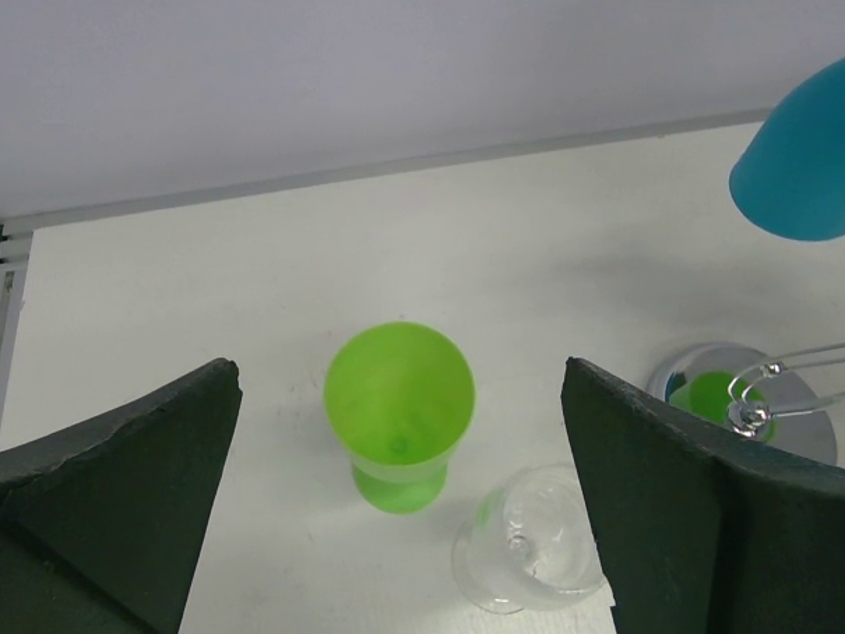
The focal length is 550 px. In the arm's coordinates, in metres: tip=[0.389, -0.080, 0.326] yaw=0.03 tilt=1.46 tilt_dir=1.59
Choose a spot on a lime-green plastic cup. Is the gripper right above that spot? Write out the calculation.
Lime-green plastic cup: at (398, 390)
Going straight down, the gripper lands at: (395, 553)
Offset right in the picture ≈ 0.001 m
Offset up in the picture ≈ 0.085 m
Picture right, in the arm's axes = (cos(yaw), sin(yaw)) = (cos(0.03), sin(0.03)) = (1.000, 0.030)
Picture up, in the arm's axes = (-sin(yaw), cos(yaw)) = (-0.030, 1.000)
Move = offset right × picture right + offset up × picture up = 0.001 × (1.000, 0.030) + 0.085 × (-0.030, 1.000) = (-0.002, 0.085) m
New position = tip + move = (0.389, -0.080) + (-0.002, 0.085) = (0.387, 0.005) m
Distance to move = √((-0.002)² + 0.085²) = 0.085 m
Lined up (within 0.02 m)? 0.085 ≥ 0.02, so no
